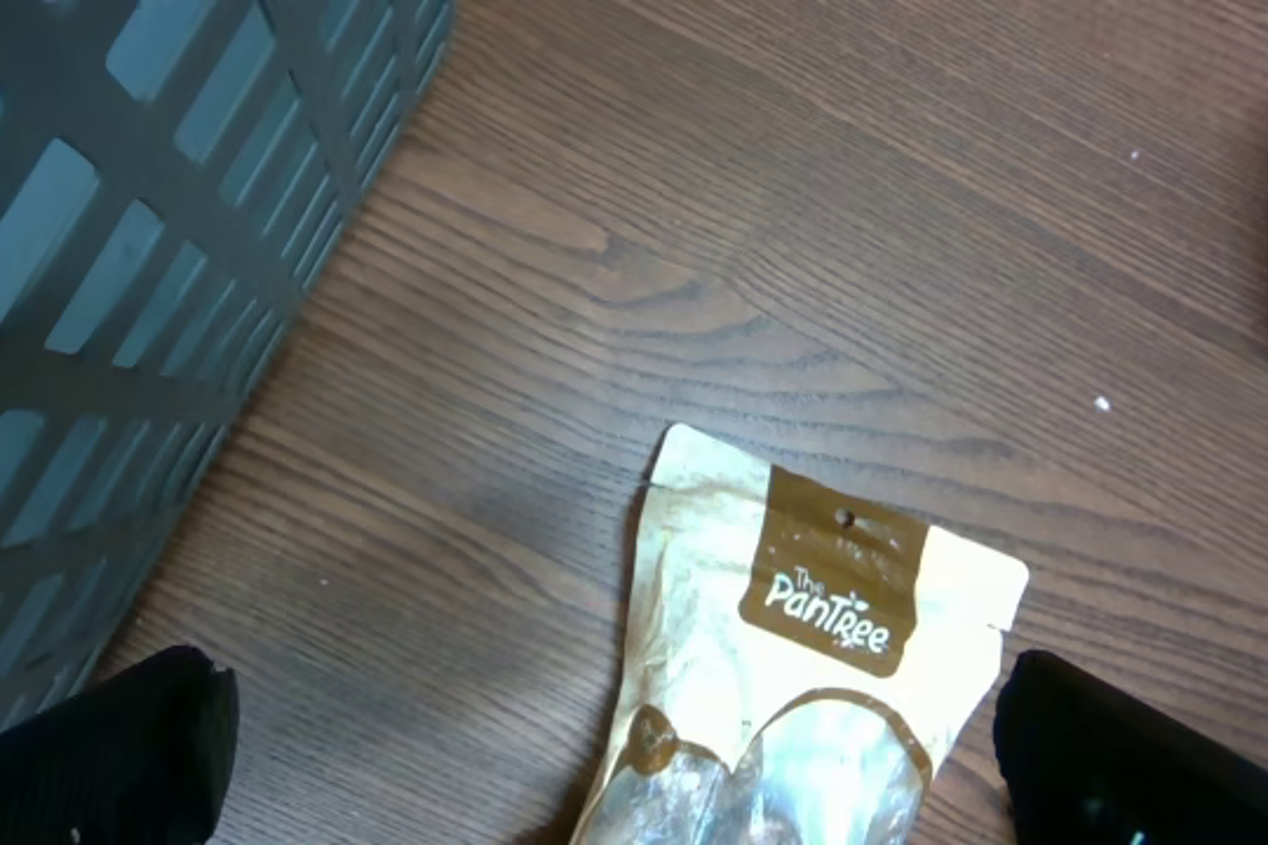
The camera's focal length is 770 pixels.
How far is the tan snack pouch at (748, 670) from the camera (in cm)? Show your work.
Real size ≈ 13.2 cm
Opposite edges: (627, 633), (954, 735)
Size in the image = √((954 − 627)² + (735 − 633)²) = 343 px
Depth = focal length × real size / size in the image = 770 × 13.2 / 343 = 29.6 cm
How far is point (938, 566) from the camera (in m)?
0.298
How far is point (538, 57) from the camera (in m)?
0.301
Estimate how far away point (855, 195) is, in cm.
31.3
